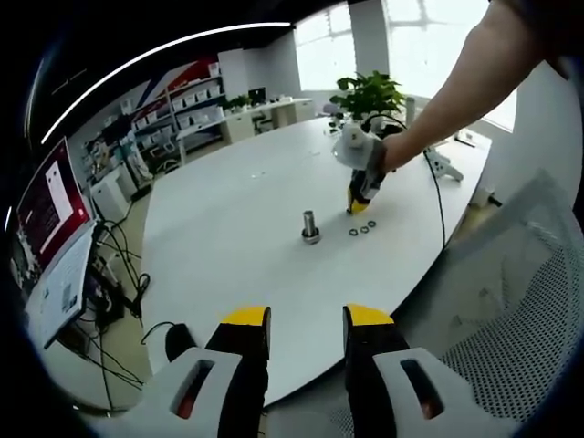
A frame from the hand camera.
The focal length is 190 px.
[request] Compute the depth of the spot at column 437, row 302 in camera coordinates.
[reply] Roughly 256 mm from the viewpoint.
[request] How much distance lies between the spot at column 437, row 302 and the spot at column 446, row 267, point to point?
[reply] It comes to 85 mm.
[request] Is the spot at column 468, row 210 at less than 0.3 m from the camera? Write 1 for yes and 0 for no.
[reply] 0
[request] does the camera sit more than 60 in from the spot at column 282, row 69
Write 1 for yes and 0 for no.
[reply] 1
